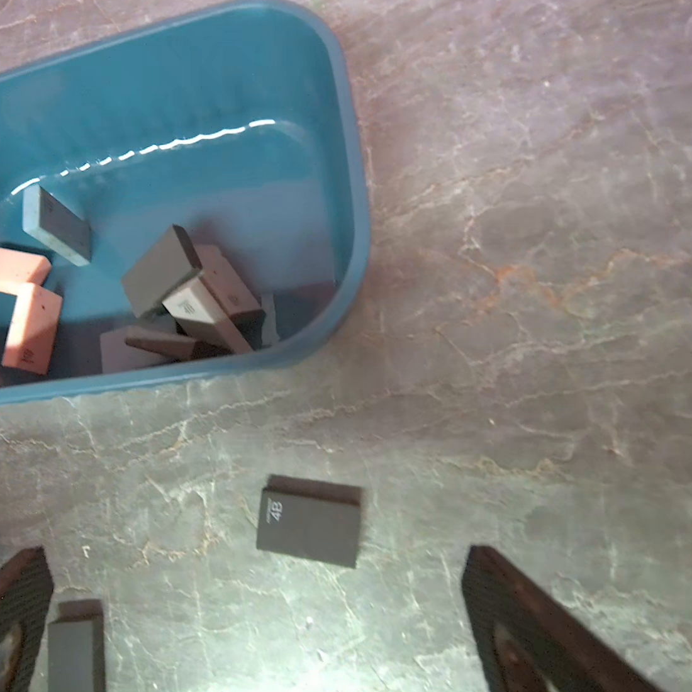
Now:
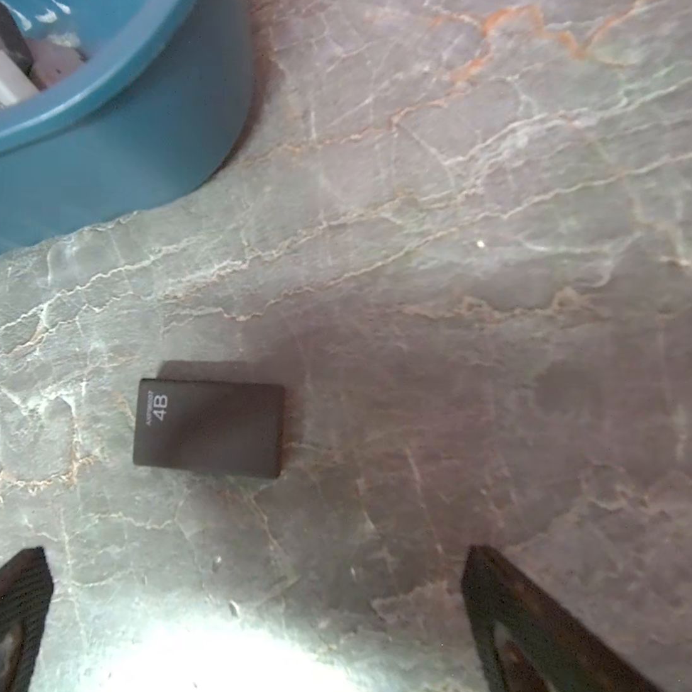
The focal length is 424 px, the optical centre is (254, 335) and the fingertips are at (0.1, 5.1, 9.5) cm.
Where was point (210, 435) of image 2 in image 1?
[311, 533]
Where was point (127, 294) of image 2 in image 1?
[246, 422]
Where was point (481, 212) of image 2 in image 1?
[492, 400]
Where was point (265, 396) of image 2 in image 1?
[349, 511]
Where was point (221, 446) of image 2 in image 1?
[318, 541]
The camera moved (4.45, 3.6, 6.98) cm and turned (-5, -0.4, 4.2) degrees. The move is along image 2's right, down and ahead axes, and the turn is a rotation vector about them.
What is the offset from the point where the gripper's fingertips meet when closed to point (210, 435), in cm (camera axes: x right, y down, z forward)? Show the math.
In image 1: (311, 533)
Lens distortion: small
With the camera's turn undone = (311, 533) rotated by (5, 0.4, -4.2) degrees = (324, 485)
Parallax in x = 324 - 210 = 114 px
Pixels from centre = 324 - 254 = 70 px
Depth = (focal length * move right - pixels from centre * move ahead) / parallax = (424 * 4.45 - 70 * 6.98) / 114 = (1886.8 - 488.6) / 114 = 1398.2 / 114 = 12.3 cm
Right of the camera: about -1.3 cm
Down from the camera: about 2.7 cm
Offset = (right, down, depth) - fingertips = (-1.3, 2.7, 12.3) - (0.1, 5.1, 9.5) = (-1.4, -2.4, 2.8) cm
If I closed now, would that point be between the fingertips? no
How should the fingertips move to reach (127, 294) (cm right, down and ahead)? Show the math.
In image 1: (246, 422)
Lens distortion: small
With the camera's turn undone = (246, 422) rotated by (5, 0.4, -4.2) degrees = (254, 384)
Parallax in x = 254 - 127 = 127 px
Pixels from centre = 254 - 254 = 0 px
Depth = (focal length * move right - pixels from centre * move ahead) / parallax = (424 * 4.45 - 0 * 6.98) / 127 = (1886.8 - 0) / 127 = 1886.8 / 127 = 14.9 cm
Right of the camera = (x - centre x) * depth / focal length = (127 - 254) * 14.9 / 424 = -4.5 cm
Down from the camera = (y - centre y) * depth / focal length = (294 - 335) * 14.9 / 424 = -1.4 cm
Offset = (right, down, depth) - fingertips = (-4.5, -1.4, 14.9) - (0.1, 5.1, 9.5) = (-4.6, -6.5, 5.4) cm
If I closed now, would that point be between the fingertips? no
